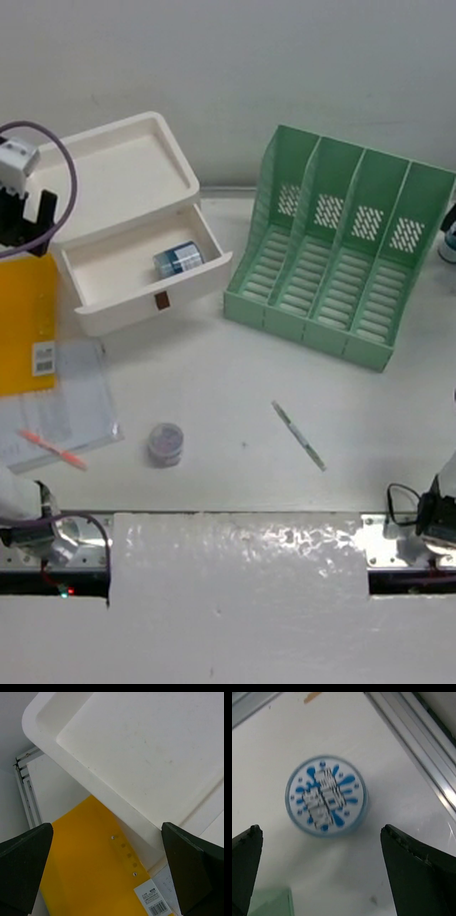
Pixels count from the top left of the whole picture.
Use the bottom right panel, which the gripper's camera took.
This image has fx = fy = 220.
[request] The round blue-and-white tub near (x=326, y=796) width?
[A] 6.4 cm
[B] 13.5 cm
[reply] A
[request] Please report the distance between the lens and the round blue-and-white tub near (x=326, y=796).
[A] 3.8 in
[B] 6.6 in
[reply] B
